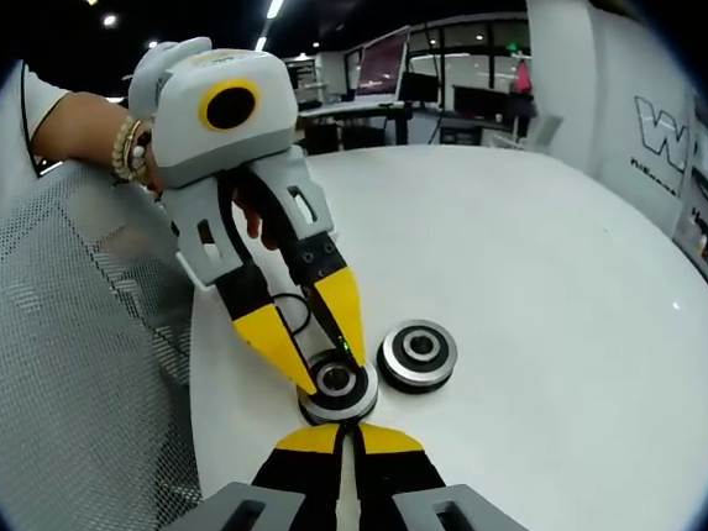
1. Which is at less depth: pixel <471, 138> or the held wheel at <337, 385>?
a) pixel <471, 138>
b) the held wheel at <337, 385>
b
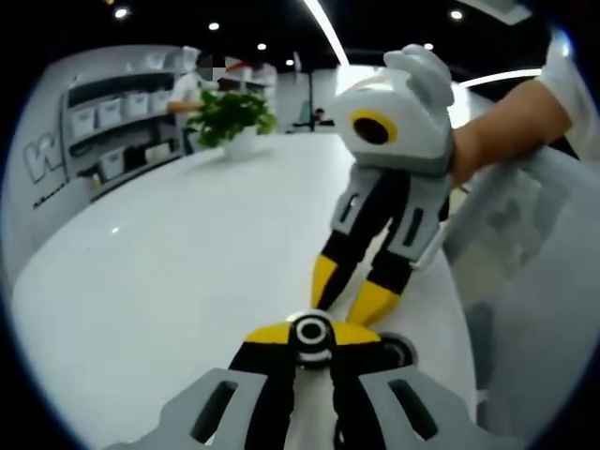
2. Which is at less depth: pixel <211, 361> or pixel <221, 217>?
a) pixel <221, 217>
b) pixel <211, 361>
b
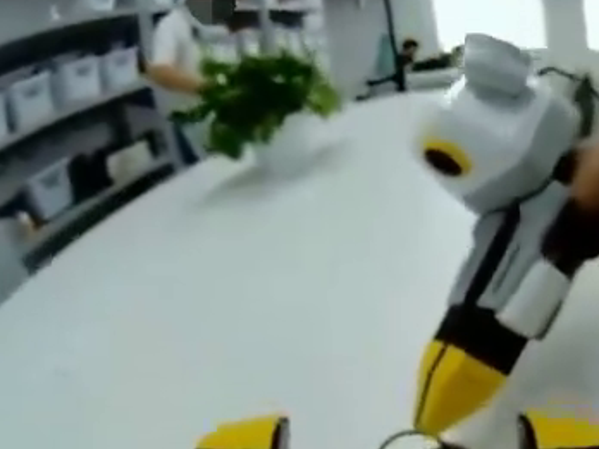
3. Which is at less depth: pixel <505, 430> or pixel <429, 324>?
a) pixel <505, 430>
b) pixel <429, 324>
a
